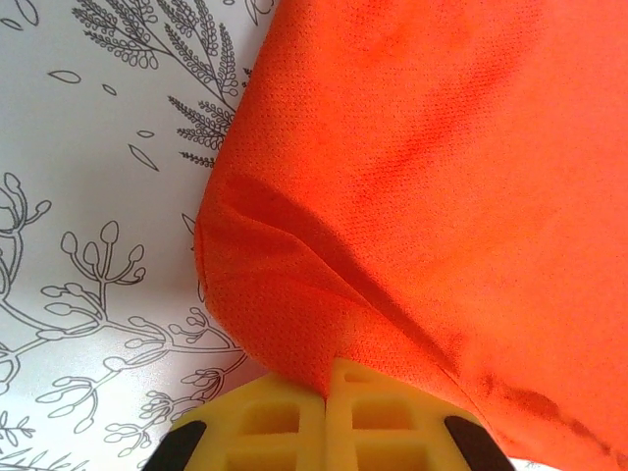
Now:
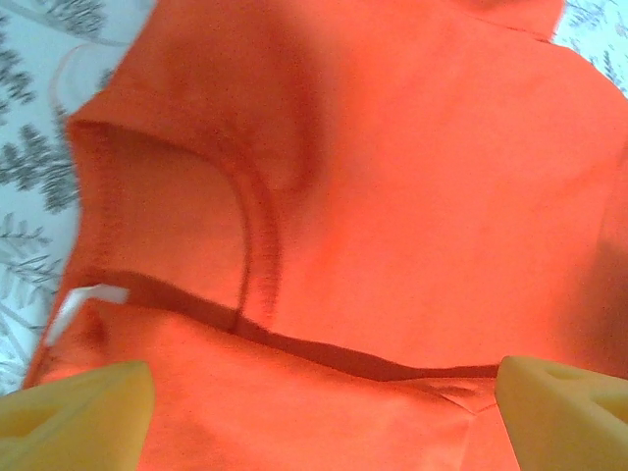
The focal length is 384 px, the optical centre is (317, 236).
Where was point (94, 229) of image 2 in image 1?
out of view
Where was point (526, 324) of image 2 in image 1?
out of view
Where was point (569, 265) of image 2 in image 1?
out of view
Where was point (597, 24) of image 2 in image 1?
out of view
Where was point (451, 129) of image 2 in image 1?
out of view
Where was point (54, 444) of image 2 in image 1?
on the gripper
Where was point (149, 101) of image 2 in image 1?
out of view
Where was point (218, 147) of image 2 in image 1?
out of view
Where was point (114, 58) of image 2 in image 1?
out of view
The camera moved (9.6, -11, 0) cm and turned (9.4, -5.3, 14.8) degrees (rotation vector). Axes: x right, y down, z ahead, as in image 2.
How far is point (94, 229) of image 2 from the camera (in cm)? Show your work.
In image 1: out of view, so can't triangulate
Depth by eye ≈ 13.3 cm
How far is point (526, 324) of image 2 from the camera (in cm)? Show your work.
In image 1: out of view, so can't triangulate
Depth by eye ≈ 22.7 cm
